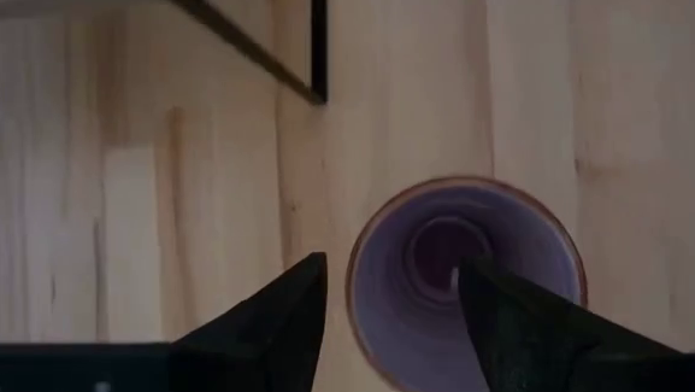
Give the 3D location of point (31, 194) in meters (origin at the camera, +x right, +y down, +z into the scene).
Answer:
(-0.237, -0.001, 0.300)

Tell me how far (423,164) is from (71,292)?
0.885 ft

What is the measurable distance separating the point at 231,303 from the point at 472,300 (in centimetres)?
20.6

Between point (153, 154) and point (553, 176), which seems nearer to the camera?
point (553, 176)

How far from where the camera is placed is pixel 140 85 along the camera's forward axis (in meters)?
0.285

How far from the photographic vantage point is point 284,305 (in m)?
0.074

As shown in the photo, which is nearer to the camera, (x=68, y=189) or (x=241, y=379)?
(x=241, y=379)

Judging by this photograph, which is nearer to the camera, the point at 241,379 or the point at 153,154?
the point at 241,379

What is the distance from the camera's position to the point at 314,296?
8.6cm

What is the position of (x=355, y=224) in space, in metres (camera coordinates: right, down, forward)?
(0.006, 0.019, 0.249)

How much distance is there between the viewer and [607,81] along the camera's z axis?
22.3 centimetres

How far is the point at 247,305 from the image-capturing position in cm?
7.4

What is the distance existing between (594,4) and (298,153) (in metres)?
0.201

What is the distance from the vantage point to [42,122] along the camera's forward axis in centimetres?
29.9

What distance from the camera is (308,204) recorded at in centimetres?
25.5

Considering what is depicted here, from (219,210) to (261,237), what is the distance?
0.035 m

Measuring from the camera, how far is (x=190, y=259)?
271 mm
